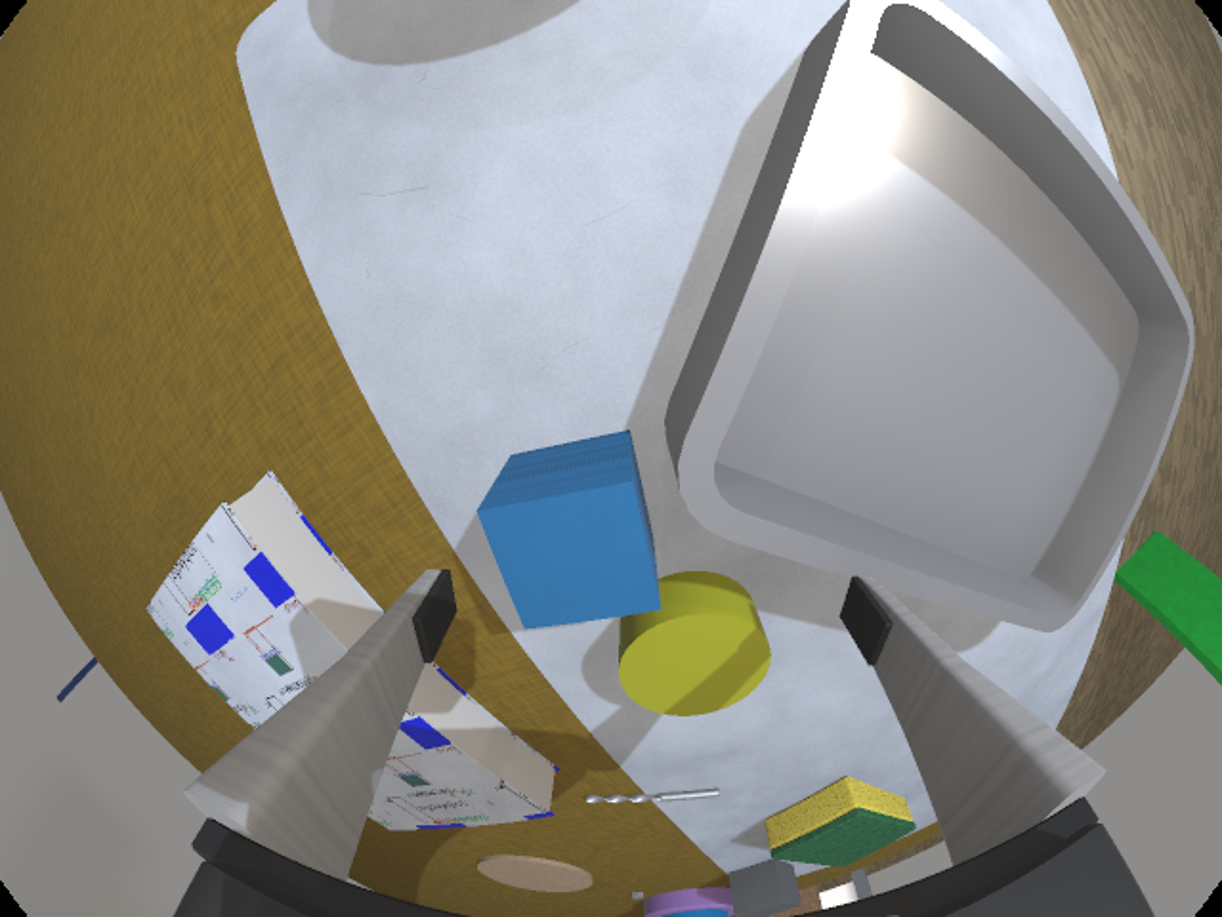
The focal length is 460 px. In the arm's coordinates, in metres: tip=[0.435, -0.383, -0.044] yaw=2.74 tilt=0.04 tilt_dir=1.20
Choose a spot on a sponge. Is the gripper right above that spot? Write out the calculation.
Sponge: pixel (839, 824)
Going straight down, the gripper lands at: (655, 596)
Error right in the image ≈ 0.117 m
Error up in the image ≈ -0.179 m
Image right, in the arm's axes = (cos(yaw), sin(yaw)) = (cos(2.74), sin(2.74)) = (-0.920, 0.391)
Image up, in the arm's axes = (-sin(yaw), cos(yaw)) = (-0.391, -0.920)
Move = error right * image right + error up * image up = 0.117 * (-0.920, 0.391) + (-0.179) * (-0.391, -0.920) = (-0.038, 0.210) m
Target = tip + move = (0.435, -0.383) + (-0.038, 0.210) = (0.397, -0.173) m
Distance to move = sqrt((-0.038)^2 + 0.210^2) = 0.213 m
Lined up (within 0.02 m)? 0.213 >= 0.02, so no
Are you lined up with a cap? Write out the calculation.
Cap: pixel (694, 646)
Going straight down, the gripper lands at: (655, 596)
Error right in the image ≈ 0.015 m
Error up in the image ≈ -0.030 m
Image right, in the arm's axes = (cos(yaw), sin(yaw)) = (cos(2.74), sin(2.74)) = (-0.920, 0.391)
Image up, in the arm's axes = (-sin(yaw), cos(yaw)) = (-0.391, -0.920)
Move = error right * image right + error up * image up = 0.015 * (-0.920, 0.391) + (-0.030) * (-0.391, -0.920) = (-0.002, 0.033) m
Target = tip + move = (0.435, -0.383) + (-0.002, 0.033) = (0.433, -0.350) m
Distance to move = sqrt((-0.002)^2 + 0.033^2) = 0.033 m
Lined up (within 0.02 m)? 0.033 >= 0.02, so no
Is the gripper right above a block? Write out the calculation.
Block: pixel (764, 889)
Going straight down, the gripper lands at: (655, 596)
Error right in the image ≈ 0.112 m
Error up in the image ≈ -0.314 m
Image right, in the arm's axes = (cos(yaw), sin(yaw)) = (cos(2.74), sin(2.74)) = (-0.920, 0.391)
Image up, in the arm's axes = (-sin(yaw), cos(yaw)) = (-0.391, -0.920)
Move = error right * image right + error up * image up = 0.112 * (-0.920, 0.391) + (-0.314) * (-0.391, -0.920) = (0.020, 0.333) m
Target = tip + move = (0.435, -0.383) + (0.020, 0.333) = (0.455, -0.050) m
Distance to move = sqrt(0.020^2 + 0.333^2) = 0.334 m
Lined up (within 0.02 m)? 0.334 >= 0.02, so no
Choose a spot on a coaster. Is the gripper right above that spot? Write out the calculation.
Coaster: pixel (535, 874)
Going straight down, the gripper lands at: (655, 596)
Error right in the image ≈ -0.063 m
Error up in the image ≈ -0.327 m
Image right, in the arm's axes = (cos(yaw), sin(yaw)) = (cos(2.74), sin(2.74)) = (-0.920, 0.391)
Image up, in the arm's axes = (-sin(yaw), cos(yaw)) = (-0.391, -0.920)
Move = error right * image right + error up * image up = -0.063 * (-0.920, 0.391) + (-0.327) * (-0.391, -0.920) = (0.186, 0.276) m
Target = tip + move = (0.435, -0.383) + (0.186, 0.276) = (0.621, -0.107) m
Distance to move = sqrt(0.186^2 + 0.276^2) = 0.333 m
Lined up (within 0.02 m)? 0.333 >= 0.02, so no
